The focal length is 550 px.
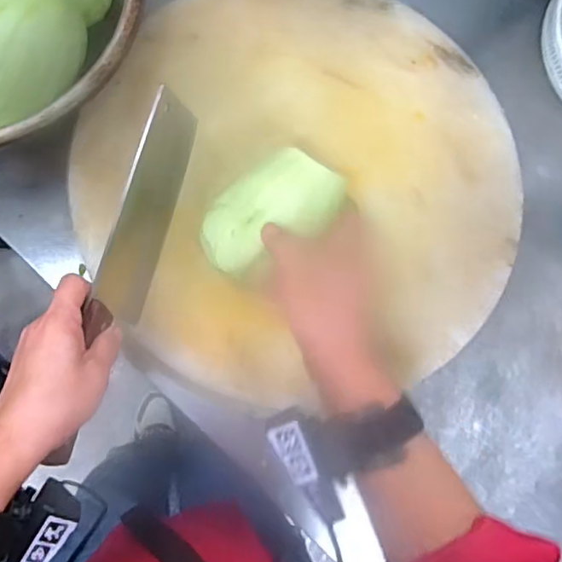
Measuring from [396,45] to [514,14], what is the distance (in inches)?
9.49

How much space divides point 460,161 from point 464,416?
0.26 metres

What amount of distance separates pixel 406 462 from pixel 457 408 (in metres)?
0.26

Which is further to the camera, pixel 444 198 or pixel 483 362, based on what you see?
pixel 483 362

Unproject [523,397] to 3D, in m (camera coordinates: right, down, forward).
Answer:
(0.230, 0.103, 0.652)

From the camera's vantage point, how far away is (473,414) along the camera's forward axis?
64.1cm

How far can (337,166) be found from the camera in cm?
54.3

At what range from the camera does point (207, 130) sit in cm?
52.4

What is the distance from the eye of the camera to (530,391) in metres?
0.65

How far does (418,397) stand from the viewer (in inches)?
25.26

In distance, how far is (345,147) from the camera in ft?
1.77

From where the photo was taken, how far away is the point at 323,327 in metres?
0.44

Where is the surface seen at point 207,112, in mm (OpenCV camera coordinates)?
(-72, -167, 519)

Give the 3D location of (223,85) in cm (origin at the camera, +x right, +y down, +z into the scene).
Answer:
(-5.7, -19.4, 51.8)

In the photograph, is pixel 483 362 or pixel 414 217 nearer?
pixel 414 217

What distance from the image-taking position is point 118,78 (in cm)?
48.5

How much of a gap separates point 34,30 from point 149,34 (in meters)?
0.11

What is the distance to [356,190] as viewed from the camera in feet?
1.78

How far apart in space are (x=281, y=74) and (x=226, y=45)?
63mm

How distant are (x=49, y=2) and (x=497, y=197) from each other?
45.8 cm
